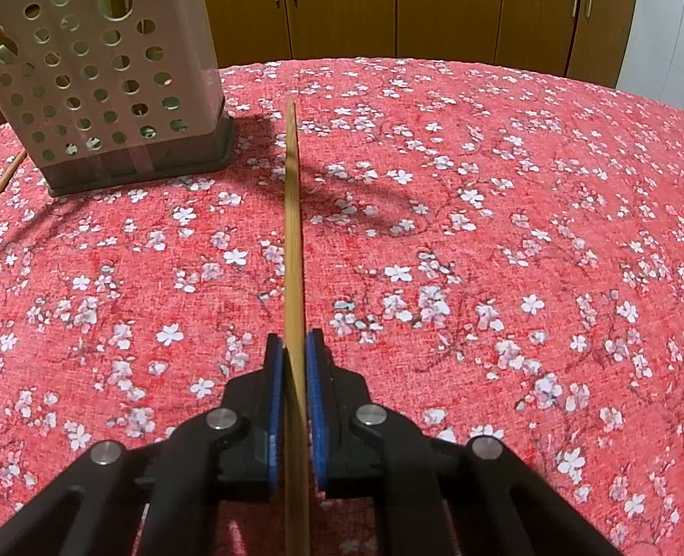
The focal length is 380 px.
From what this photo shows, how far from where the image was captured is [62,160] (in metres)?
0.169

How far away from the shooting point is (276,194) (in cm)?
18.0

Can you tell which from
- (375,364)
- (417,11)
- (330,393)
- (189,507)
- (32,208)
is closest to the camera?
(189,507)

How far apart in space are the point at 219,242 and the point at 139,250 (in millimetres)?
40

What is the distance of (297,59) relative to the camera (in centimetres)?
115.5

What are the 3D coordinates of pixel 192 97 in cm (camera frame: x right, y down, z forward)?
(-7.1, -8.8, 15.8)

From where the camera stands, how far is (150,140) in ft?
0.563

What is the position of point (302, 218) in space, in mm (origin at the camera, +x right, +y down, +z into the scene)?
(-18, -27, 170)

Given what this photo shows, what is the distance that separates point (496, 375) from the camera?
125mm

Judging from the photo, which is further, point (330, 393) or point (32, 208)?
point (32, 208)

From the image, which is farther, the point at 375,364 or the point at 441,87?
the point at 441,87

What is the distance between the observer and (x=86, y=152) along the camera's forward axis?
0.552 ft

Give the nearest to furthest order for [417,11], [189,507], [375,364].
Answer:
[189,507] → [375,364] → [417,11]

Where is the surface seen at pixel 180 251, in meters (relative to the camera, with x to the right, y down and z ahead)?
(-0.072, -0.012, 0.158)

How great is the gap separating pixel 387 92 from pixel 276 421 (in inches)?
9.40

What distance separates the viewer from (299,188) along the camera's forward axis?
0.180 m

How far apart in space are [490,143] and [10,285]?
0.293 m

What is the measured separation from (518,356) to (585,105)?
271mm

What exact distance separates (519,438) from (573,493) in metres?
0.032

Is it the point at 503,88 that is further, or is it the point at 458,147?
the point at 503,88

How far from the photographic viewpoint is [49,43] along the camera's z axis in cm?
10.9

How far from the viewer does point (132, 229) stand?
0.167m

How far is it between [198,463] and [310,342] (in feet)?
0.187
